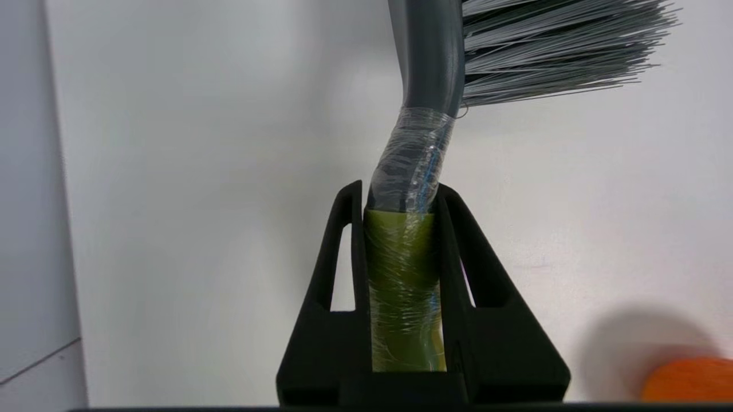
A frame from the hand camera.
As the crow flies, the spot at (x=690, y=340) to the green handle at (x=404, y=286) is two hundred sixteen millimetres.
The Euclidean distance from the spot at (x=622, y=134) to the spot at (x=49, y=246) measures three hundred forty-four millimetres.
The green handle at (x=404, y=286) is at a depth of one hundred one millimetres.
The distance from the camera to the spot at (x=98, y=359) comes out to two hundred forty millimetres.
